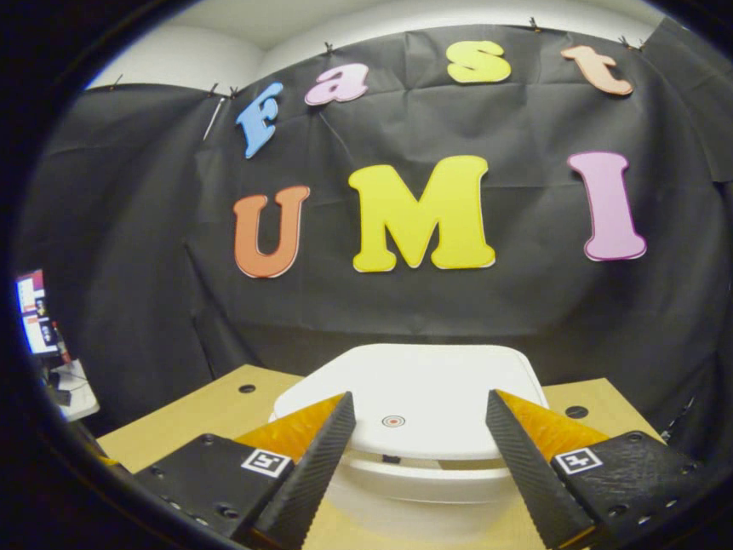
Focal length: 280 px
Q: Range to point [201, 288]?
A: Approx. 92.5 centimetres
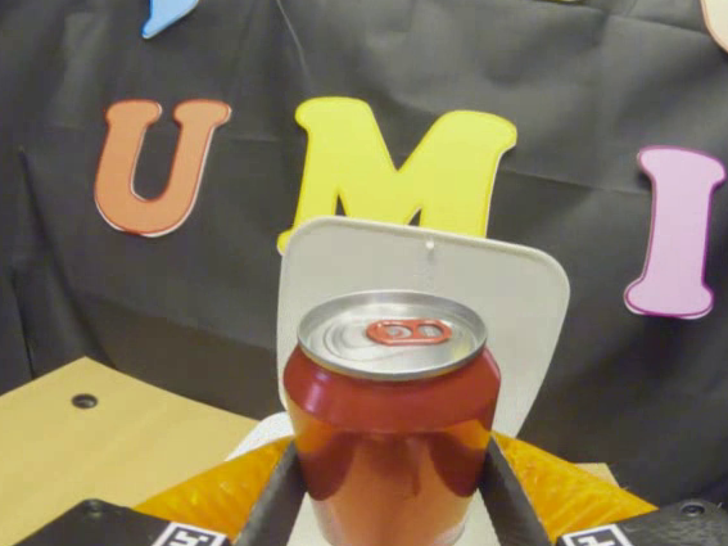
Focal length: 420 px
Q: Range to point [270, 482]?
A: Approx. 10.4 centimetres
